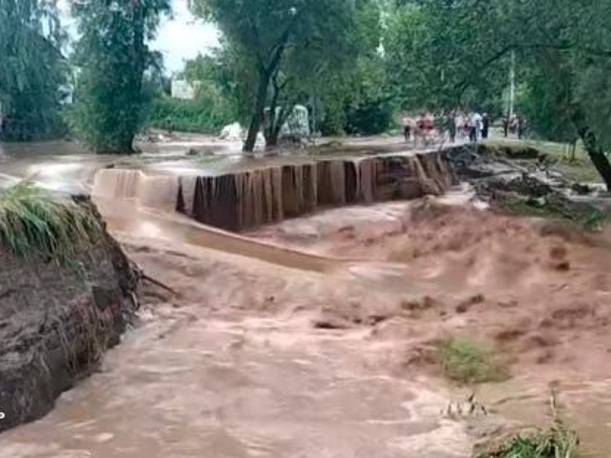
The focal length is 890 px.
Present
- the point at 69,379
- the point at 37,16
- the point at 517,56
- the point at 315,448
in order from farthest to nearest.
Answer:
1. the point at 37,16
2. the point at 517,56
3. the point at 69,379
4. the point at 315,448

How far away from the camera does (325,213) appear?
17.9 metres

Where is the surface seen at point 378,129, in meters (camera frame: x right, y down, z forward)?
(3.22, -4.39, 39.71)

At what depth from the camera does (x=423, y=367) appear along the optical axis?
7.15 m

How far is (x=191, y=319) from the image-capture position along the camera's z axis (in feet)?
28.1

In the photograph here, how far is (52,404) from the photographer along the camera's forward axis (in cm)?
608

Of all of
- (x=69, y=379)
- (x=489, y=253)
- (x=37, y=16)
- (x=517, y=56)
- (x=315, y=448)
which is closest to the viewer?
(x=315, y=448)

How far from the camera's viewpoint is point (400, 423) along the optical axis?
5866 mm

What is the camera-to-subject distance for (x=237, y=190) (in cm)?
1613

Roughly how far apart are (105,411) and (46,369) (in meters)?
0.54

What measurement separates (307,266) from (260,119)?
13563 mm

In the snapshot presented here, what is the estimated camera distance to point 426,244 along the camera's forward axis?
1345 centimetres

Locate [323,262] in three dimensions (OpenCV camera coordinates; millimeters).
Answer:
(241, 434, 11725)

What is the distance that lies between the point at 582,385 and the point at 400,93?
34.6 ft

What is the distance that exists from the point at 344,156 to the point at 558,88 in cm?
533

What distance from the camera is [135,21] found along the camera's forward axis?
2423 cm

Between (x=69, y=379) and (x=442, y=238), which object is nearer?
(x=69, y=379)

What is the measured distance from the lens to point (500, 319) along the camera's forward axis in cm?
881

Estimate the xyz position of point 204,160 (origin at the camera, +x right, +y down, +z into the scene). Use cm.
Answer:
(-224, -152, 1991)

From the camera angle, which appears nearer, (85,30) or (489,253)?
(489,253)

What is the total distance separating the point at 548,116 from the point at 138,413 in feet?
53.7

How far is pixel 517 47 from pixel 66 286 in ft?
34.8

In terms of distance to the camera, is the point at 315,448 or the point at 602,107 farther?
the point at 602,107
